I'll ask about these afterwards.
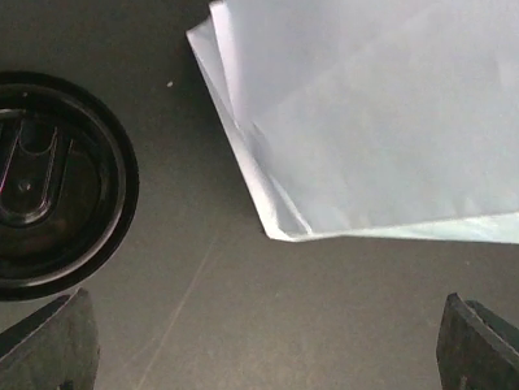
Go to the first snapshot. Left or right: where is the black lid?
left
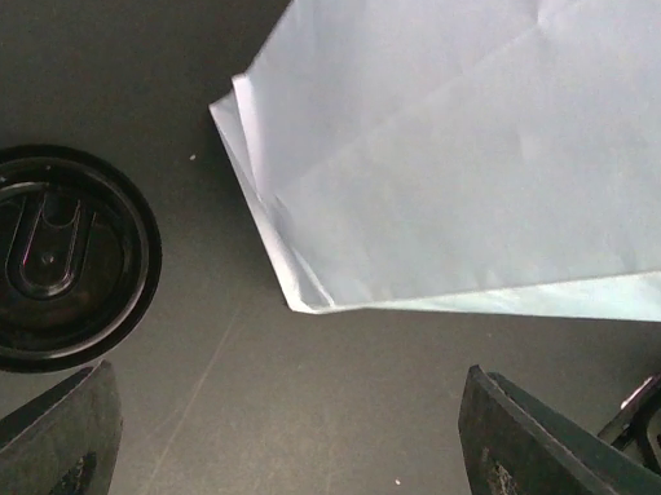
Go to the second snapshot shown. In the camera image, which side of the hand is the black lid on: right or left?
left
